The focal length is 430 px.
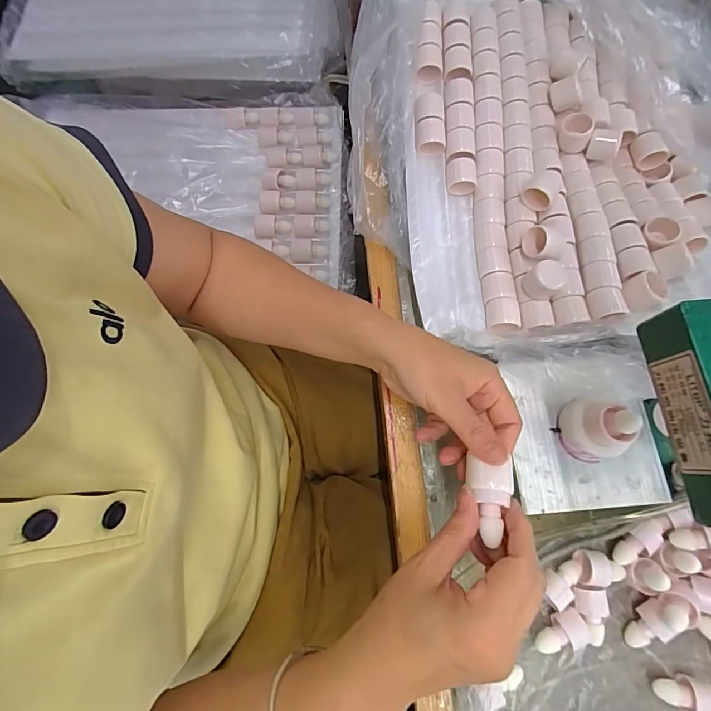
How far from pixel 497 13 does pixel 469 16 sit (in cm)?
3.5

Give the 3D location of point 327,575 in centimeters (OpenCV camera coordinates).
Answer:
(-2.7, 21.3, 45.3)

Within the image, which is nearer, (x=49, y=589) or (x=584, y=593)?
(x=49, y=589)

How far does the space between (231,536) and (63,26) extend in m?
0.76

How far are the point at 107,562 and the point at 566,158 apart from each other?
1.672 feet

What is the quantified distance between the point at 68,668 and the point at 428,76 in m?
0.54

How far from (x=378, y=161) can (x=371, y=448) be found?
32.7cm

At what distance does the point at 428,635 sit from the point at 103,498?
18.0cm

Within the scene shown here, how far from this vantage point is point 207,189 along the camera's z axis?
566mm

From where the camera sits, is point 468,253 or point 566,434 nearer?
point 566,434

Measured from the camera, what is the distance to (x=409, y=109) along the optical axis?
41.2 centimetres

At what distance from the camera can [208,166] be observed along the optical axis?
581 millimetres

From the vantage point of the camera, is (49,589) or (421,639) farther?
(421,639)

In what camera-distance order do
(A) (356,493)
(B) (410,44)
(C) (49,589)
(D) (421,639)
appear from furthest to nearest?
(A) (356,493)
(B) (410,44)
(D) (421,639)
(C) (49,589)

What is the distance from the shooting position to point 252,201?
57.2 cm

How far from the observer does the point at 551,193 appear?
39.2 centimetres

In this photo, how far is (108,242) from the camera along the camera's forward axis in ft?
0.80

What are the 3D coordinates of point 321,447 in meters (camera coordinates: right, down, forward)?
(-0.039, 0.102, 0.511)

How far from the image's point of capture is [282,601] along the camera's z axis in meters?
0.44

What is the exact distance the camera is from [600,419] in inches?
12.78

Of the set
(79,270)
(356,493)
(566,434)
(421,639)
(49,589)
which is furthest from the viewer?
(356,493)

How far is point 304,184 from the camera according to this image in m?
0.57

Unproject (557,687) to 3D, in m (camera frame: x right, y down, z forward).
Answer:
(0.161, 0.261, 0.374)
